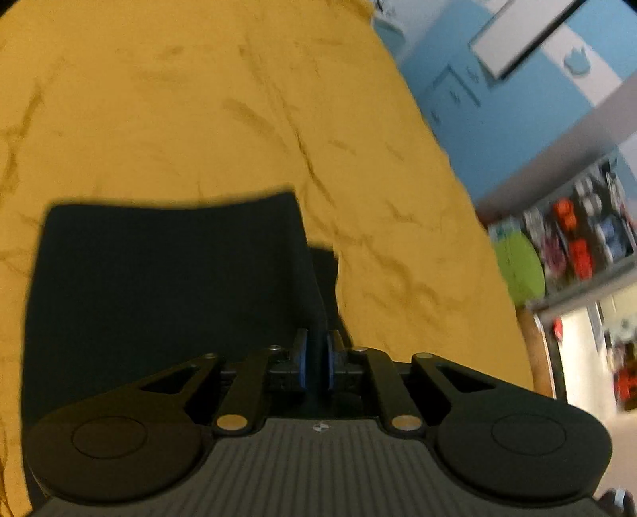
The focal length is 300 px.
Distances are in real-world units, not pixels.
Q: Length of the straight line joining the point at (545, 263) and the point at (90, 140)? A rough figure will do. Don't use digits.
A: one thousand five hundred thirty-nine millimetres
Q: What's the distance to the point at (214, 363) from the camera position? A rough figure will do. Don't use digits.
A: eighty-nine millimetres
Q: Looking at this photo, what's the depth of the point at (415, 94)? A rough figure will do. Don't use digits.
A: one thousand five hundred seventy-four millimetres
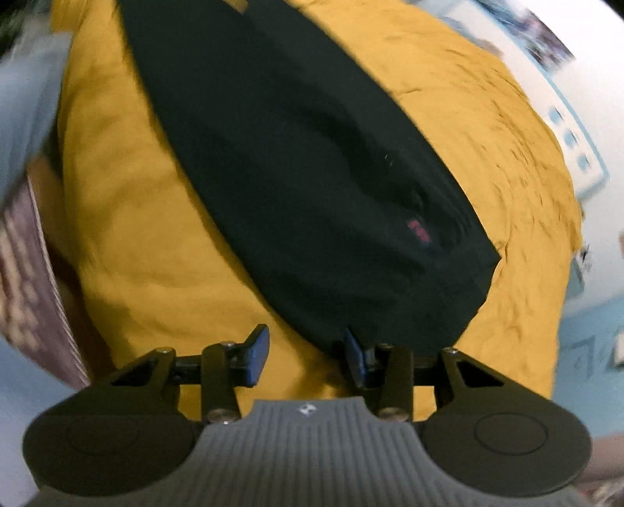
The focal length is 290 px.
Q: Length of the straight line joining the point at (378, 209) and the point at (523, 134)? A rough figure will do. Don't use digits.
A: one thousand two hundred thirty-two millimetres
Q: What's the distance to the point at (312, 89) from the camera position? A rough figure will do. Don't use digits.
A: two hundred forty-six millimetres
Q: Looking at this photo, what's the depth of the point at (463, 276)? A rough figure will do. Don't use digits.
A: two hundred seventy millimetres
